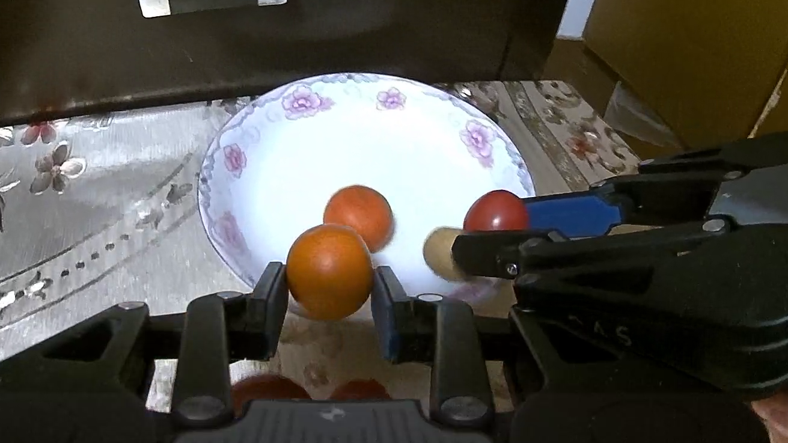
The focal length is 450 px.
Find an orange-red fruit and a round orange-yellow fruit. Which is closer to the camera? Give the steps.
Orange-red fruit: at (359, 208), depth ≈ 21.9 cm
Round orange-yellow fruit: at (329, 267), depth ≈ 13.8 cm
Compare the depths: 13.8 < 21.9
Answer: round orange-yellow fruit
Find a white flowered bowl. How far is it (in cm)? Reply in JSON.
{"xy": [406, 140], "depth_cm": 28.9}
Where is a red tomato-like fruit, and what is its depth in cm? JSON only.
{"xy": [499, 210], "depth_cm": 17.3}
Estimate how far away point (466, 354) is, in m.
0.08
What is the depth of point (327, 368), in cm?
19.4
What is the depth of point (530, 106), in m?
0.34
